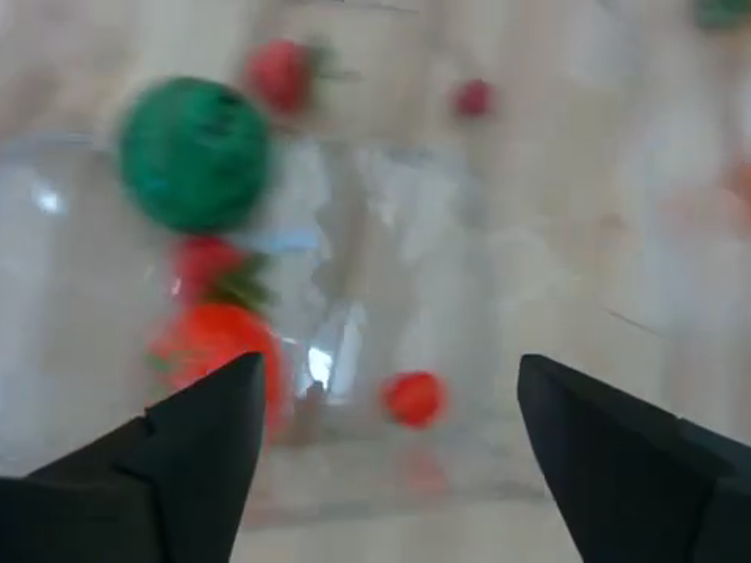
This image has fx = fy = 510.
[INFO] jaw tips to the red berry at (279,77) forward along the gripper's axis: 6.2 in
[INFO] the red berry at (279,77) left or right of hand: Left
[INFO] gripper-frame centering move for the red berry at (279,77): Left 1.7 in, then up 2.6 in
